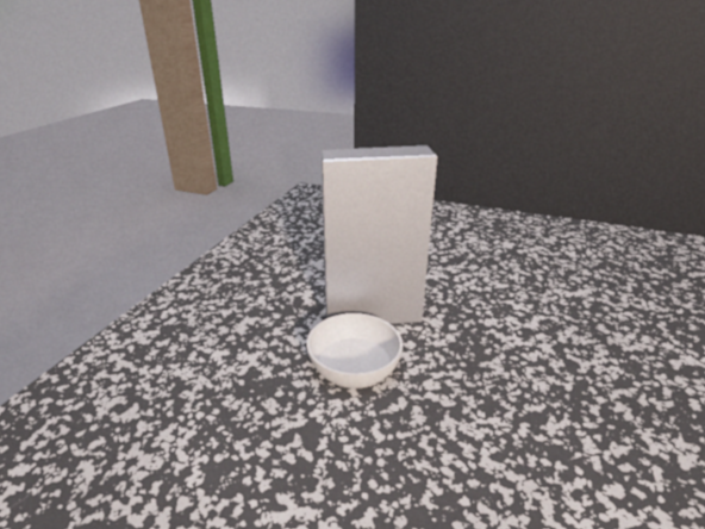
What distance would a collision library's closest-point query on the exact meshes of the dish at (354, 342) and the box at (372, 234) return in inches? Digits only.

0.4

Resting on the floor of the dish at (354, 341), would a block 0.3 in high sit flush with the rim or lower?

Yes.

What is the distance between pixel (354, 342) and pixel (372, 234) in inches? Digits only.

3.0

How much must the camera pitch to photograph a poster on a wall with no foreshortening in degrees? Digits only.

30

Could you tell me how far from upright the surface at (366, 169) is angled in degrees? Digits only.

0

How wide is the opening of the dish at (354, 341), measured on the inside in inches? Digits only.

2.2

